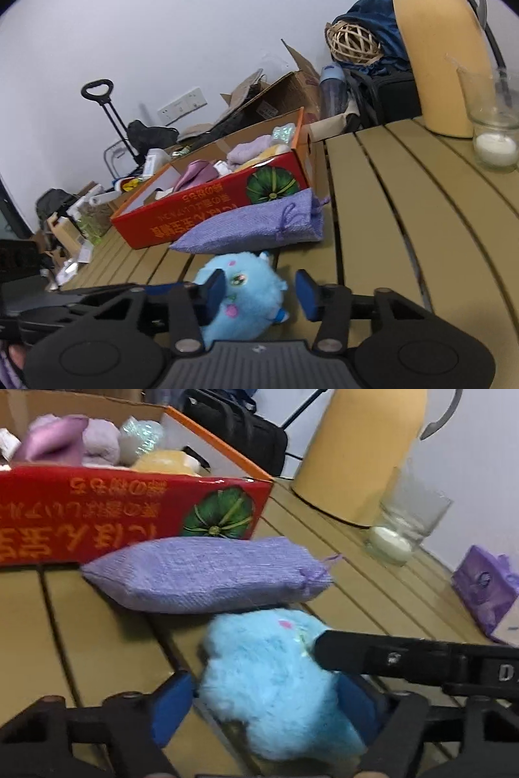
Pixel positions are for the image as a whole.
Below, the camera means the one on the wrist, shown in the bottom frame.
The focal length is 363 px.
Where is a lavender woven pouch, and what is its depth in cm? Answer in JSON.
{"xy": [206, 575], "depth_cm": 17.3}
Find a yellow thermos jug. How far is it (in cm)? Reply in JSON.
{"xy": [375, 425], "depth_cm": 41.8}
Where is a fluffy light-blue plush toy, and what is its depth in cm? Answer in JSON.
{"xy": [269, 682], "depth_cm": 14.9}
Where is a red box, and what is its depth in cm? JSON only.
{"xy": [27, 517], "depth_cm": 16.3}
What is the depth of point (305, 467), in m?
0.49
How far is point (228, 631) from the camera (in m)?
0.17
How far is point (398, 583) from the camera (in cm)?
38.7
